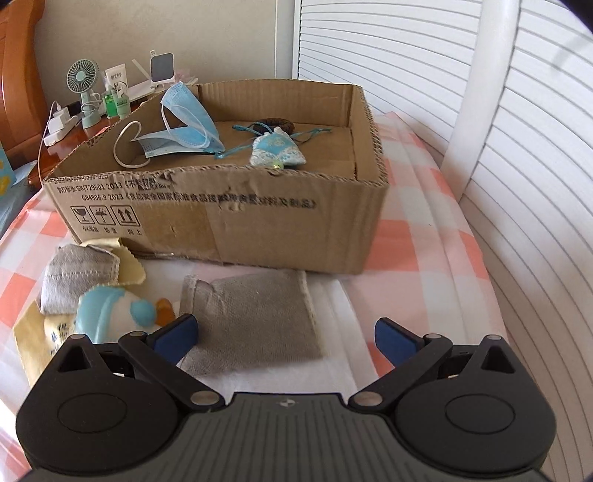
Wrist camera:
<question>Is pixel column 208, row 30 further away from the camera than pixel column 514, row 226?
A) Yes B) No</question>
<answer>A)</answer>
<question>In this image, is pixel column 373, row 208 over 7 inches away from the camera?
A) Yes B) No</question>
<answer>B)</answer>
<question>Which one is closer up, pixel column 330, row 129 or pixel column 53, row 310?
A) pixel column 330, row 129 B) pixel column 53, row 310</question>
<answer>B)</answer>
